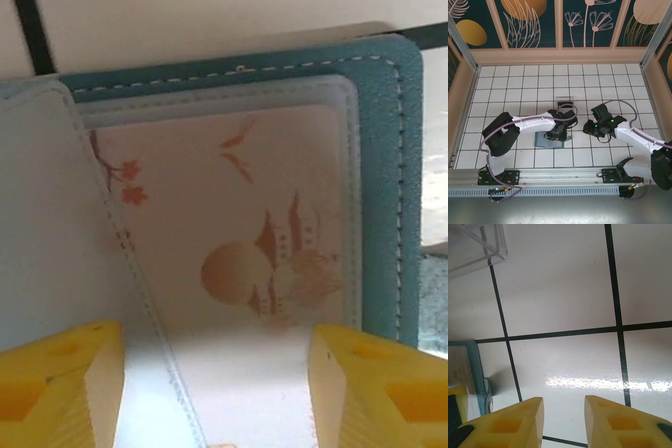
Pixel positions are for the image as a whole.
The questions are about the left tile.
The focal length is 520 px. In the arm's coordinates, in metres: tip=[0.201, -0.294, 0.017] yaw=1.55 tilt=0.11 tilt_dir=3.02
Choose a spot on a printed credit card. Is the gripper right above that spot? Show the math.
Printed credit card: pixel (250, 237)
Spot straight below the gripper: (215, 333)
Gap right in the image ≈ 0.007 m
Gap up in the image ≈ 0.020 m
Image right, in the arm's axes = (cos(yaw), sin(yaw)) = (cos(1.55), sin(1.55)) = (0.021, 1.000)
Image up, in the arm's axes = (-sin(yaw), cos(yaw)) = (-1.000, 0.021)
Move = gap right × image right + gap up × image up = 0.007 × (0.021, 1.000) + 0.020 × (-1.000, 0.021) = (-0.020, 0.007) m
Goal = tip + move = (0.201, -0.294) + (-0.020, 0.007) = (0.181, -0.287) m
Length of the move = √((-0.020)² + 0.007²) = 0.021 m
Lined up (within 0.02 m)? 0.021 ≥ 0.02, so no
